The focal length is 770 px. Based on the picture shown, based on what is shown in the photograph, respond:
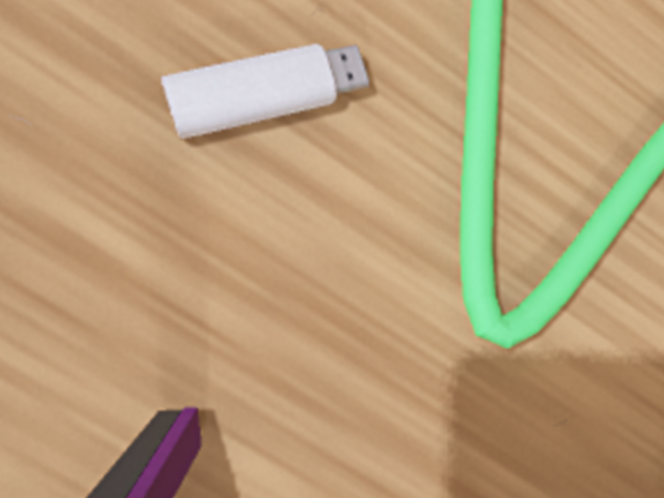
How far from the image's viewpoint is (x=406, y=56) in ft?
0.492

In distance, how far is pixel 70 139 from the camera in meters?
0.139

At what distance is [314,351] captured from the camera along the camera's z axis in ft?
0.460

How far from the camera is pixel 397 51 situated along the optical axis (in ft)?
0.491

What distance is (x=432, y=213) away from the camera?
0.481ft

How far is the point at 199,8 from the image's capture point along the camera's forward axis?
0.476 feet

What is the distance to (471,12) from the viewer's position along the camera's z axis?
0.150 meters

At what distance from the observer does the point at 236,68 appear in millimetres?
137
